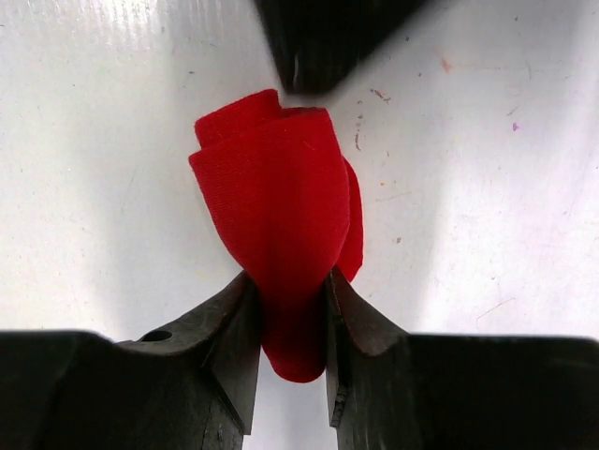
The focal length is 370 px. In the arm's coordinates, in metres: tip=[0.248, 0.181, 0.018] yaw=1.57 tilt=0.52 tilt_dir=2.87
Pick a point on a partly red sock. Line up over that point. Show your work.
Partly red sock: at (279, 187)
Spot straight below the gripper: (293, 268)
Gap right in the picture ~ -0.007 m
Gap up in the picture ~ 0.043 m
Picture right, in the arm's axes = (cos(yaw), sin(yaw)) = (cos(1.57), sin(1.57)) = (0.001, 1.000)
Picture up, in the arm's axes = (-sin(yaw), cos(yaw)) = (-1.000, 0.001)
Move = gap right * picture right + gap up * picture up = -0.007 * (0.001, 1.000) + 0.043 * (-1.000, 0.001) = (-0.043, -0.007) m
Target = tip + move = (0.248, 0.181) + (-0.043, -0.007) = (0.205, 0.174) m
Length of the move = sqrt((-0.043)**2 + (-0.007)**2) = 0.044 m
Lined up already (within 0.02 m)? 0.044 >= 0.02, so no
